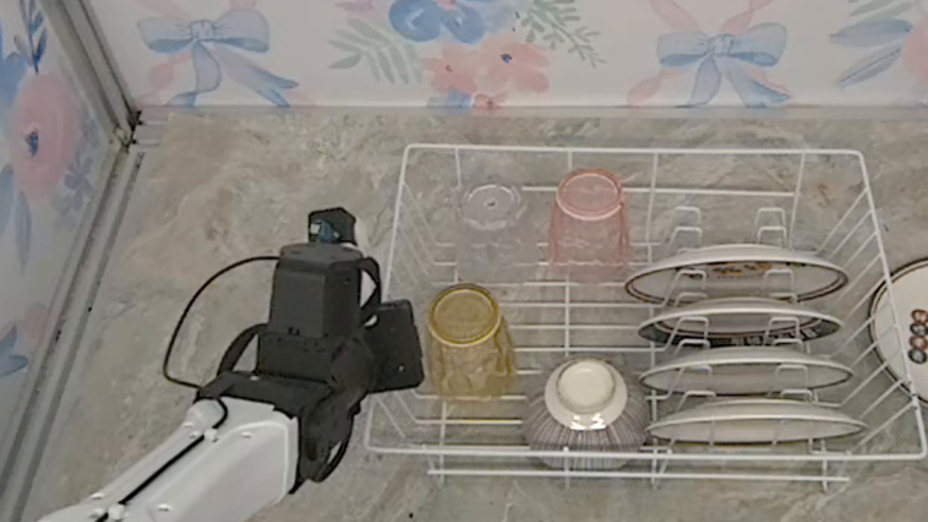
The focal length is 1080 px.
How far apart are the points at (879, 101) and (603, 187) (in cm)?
42.1
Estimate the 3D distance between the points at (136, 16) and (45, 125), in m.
0.148
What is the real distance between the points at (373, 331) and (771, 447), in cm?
36.3
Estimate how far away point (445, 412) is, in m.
0.972
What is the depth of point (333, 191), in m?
1.160
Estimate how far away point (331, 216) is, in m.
0.837
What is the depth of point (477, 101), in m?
1.258
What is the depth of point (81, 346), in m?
1.058
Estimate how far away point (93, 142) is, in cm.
123.1
